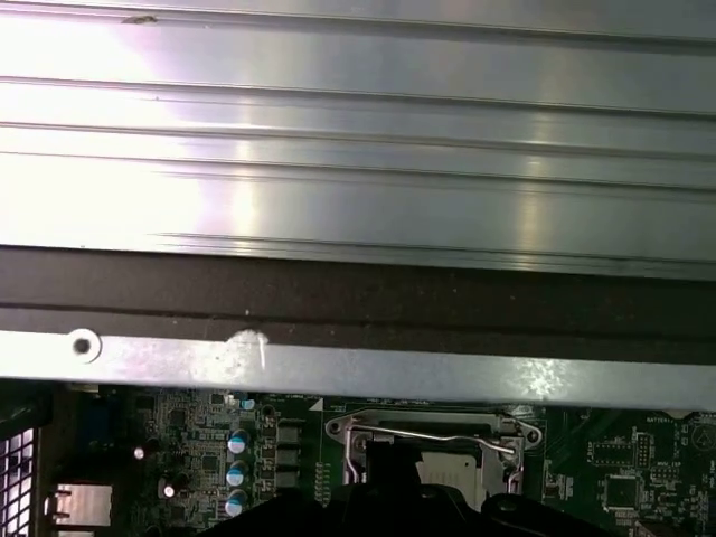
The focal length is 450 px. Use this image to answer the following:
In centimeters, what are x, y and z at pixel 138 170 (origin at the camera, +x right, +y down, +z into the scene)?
(-11.0, -5.3, 22.2)

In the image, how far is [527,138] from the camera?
220 mm

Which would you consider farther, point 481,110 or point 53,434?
point 481,110

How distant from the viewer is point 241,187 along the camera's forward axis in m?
0.223

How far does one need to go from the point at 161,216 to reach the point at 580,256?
0.210 m

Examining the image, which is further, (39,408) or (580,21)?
(580,21)

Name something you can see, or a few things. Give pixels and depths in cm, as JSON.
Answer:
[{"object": "thin lever rod", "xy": [421, 435], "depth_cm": 20.5}]

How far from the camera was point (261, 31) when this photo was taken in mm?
224

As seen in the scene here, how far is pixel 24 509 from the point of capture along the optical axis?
6.58 inches

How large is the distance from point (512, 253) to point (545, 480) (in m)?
0.111

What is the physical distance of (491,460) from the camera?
0.667ft

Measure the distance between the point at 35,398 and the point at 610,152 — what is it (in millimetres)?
277

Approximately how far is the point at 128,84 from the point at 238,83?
0.183 feet

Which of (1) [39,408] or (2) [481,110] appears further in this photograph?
(2) [481,110]

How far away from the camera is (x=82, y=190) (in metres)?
0.222

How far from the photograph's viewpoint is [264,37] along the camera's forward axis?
224 mm

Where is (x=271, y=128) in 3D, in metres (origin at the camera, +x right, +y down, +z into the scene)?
(-0.043, -0.074, 0.223)

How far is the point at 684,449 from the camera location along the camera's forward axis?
21.2 cm
